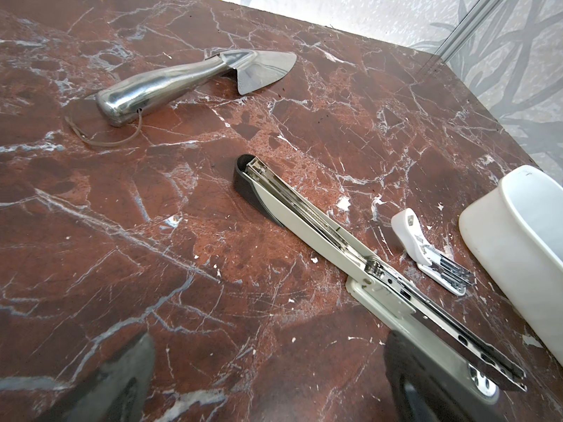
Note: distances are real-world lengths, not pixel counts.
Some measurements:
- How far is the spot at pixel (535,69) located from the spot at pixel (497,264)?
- 58.4 cm
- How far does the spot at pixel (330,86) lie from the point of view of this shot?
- 37.3 cm
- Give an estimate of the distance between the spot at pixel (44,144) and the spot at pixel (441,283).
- 37.4 cm
